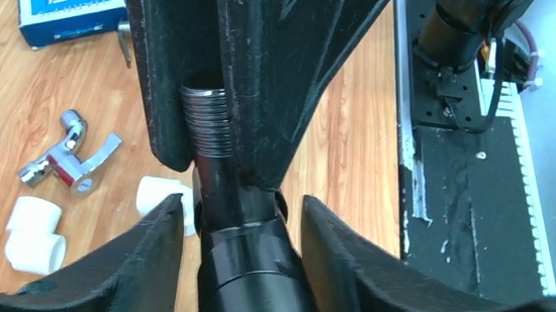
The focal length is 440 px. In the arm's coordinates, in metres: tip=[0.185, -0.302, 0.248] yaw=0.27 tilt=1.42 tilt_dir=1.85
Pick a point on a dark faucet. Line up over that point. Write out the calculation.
Dark faucet: pixel (254, 301)
Spot straight below the gripper: (241, 204)
Error right in the picture ≈ 0.004 m
Error up in the picture ≈ -0.043 m
Picture right, in the arm's axes = (cos(yaw), sin(yaw)) = (cos(0.27), sin(0.27)) = (0.964, 0.267)
Picture up, in the arm's axes = (-sin(yaw), cos(yaw)) = (-0.267, 0.964)
Move = error right * picture right + error up * picture up = 0.004 * (0.964, 0.267) + (-0.043) * (-0.267, 0.964) = (0.015, -0.040) m
Goal = tip + move = (0.185, -0.302) + (0.015, -0.040) = (0.200, -0.342) m
Length of the move = sqrt(0.015^2 + (-0.040)^2) = 0.043 m
Lined up before moving (within 0.02 m)? 0.043 >= 0.02, so no
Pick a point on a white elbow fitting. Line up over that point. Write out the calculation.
White elbow fitting: pixel (33, 235)
Spot straight below the gripper: (241, 204)
Error right in the picture ≈ -0.173 m
Error up in the picture ≈ 0.058 m, ignoring height (the point only appears below the landing spot because of the viewpoint)
Picture right, in the arm's axes = (cos(yaw), sin(yaw)) = (cos(0.27), sin(0.27)) = (0.964, 0.267)
Picture up, in the arm's axes = (-sin(yaw), cos(yaw)) = (-0.267, 0.964)
Move = error right * picture right + error up * picture up = -0.173 * (0.964, 0.267) + 0.058 * (-0.267, 0.964) = (-0.182, 0.010) m
Goal = tip + move = (0.185, -0.302) + (-0.182, 0.010) = (0.003, -0.292) m
Length of the move = sqrt((-0.182)^2 + 0.010^2) = 0.182 m
Lined up before moving (within 0.02 m)? 0.182 >= 0.02, so no
